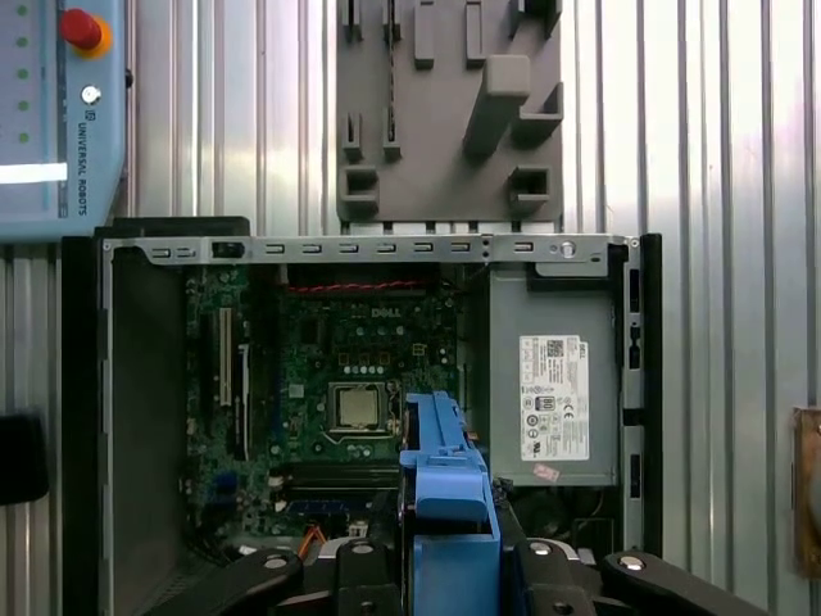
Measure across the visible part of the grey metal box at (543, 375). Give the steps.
Actual size ~ 7.9 cm
Endpoints: (490, 375), (617, 375)
Apparent size = 617 - 490 = 127 px
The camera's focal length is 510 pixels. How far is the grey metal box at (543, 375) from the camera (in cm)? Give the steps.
Distance from the camera = focal length * actual size / apparent size = 510 * 7.9 / 127 = 31.7 cm
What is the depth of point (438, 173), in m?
0.465
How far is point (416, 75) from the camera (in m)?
0.463
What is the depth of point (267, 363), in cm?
42.0
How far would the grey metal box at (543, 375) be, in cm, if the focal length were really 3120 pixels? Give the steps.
Distance from the camera = focal length * actual size / apparent size = 3120 * 7.9 / 127 = 194.1 cm
